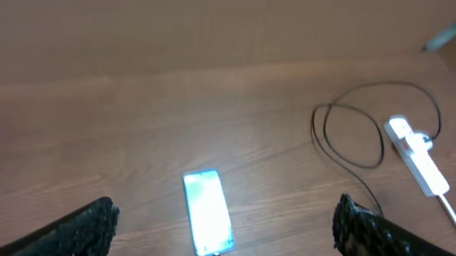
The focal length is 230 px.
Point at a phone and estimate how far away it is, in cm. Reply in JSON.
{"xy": [212, 234], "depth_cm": 44.6}
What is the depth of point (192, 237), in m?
0.443
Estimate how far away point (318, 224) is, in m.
0.497
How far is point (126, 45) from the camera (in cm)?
52.0
